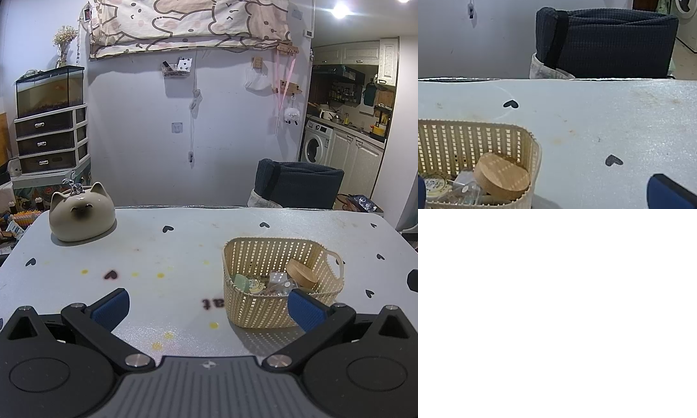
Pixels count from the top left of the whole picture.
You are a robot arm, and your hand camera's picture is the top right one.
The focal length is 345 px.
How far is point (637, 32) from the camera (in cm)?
83.1
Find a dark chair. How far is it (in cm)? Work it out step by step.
Position in the image: (606, 44)
Edge pixels: (535, 42), (674, 45)
Size in pixels = √((674 − 535)² + (45 − 42)²) = 139 px
True size ≈ 36.6 cm
Distance from the camera = focal length × true size / size in pixels = 345 × 36.6 / 139 = 90.8 cm
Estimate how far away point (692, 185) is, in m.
0.448
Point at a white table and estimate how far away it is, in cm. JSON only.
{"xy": [647, 122], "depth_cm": 58.7}
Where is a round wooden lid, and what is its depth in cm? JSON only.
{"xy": [502, 176], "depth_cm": 39.2}
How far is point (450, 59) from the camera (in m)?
1.325
